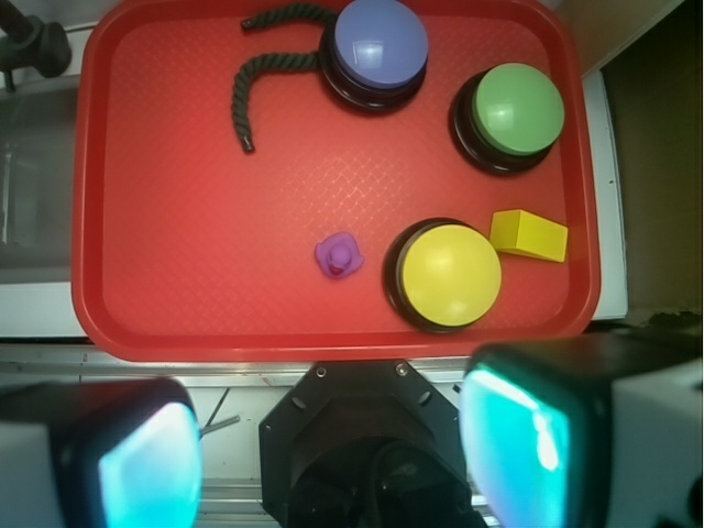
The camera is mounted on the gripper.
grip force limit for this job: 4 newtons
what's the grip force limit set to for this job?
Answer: 4 newtons
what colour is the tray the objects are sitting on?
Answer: the tray is red.
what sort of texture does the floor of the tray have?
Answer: a fine embossed criss-cross pattern
the depth at point (327, 327)? Tell me briefly.
Answer: 27.8 centimeters or so.
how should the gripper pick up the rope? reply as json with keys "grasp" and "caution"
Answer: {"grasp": "pinch it across its thickness, away from the button", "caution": "it's flexible, so lift slowly and expect the ends to droop"}
